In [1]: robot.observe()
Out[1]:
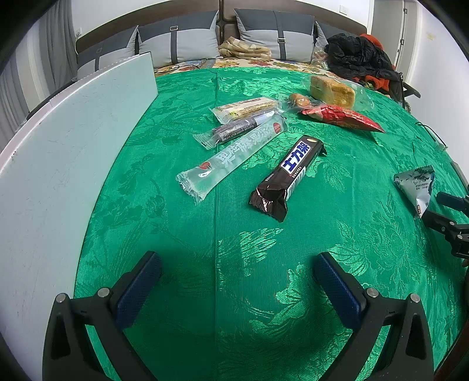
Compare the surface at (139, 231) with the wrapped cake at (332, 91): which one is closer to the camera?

the surface at (139, 231)

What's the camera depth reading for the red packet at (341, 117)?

203 millimeters

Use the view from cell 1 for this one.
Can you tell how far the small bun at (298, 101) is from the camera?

221 millimeters

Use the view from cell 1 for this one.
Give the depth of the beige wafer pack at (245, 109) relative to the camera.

207 millimeters

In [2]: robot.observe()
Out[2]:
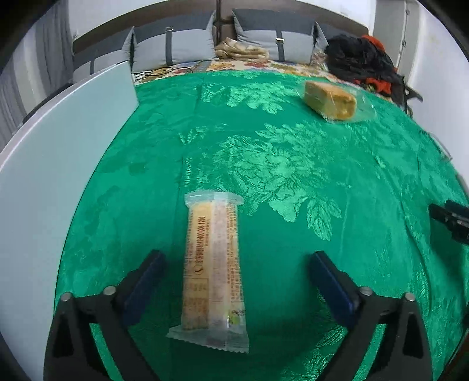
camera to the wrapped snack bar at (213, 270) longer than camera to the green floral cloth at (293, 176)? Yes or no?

no

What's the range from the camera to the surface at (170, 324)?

87 millimeters

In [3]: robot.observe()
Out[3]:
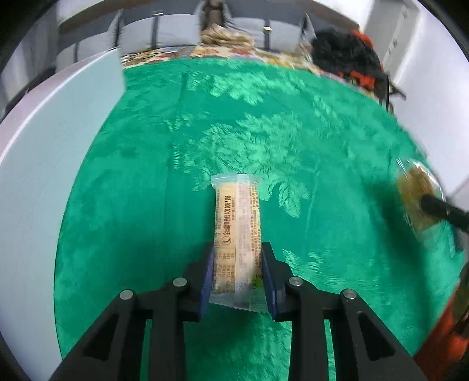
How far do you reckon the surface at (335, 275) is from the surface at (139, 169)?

214 millimeters

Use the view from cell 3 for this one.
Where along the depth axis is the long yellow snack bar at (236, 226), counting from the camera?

124 millimeters

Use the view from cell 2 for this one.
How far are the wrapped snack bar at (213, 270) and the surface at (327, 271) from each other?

63 millimeters

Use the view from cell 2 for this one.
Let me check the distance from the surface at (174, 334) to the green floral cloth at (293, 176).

154 millimeters

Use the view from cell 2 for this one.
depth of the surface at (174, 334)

75 millimeters

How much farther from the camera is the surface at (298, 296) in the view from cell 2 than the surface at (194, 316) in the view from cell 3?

36 millimeters

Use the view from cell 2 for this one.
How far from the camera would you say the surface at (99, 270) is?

103 millimeters

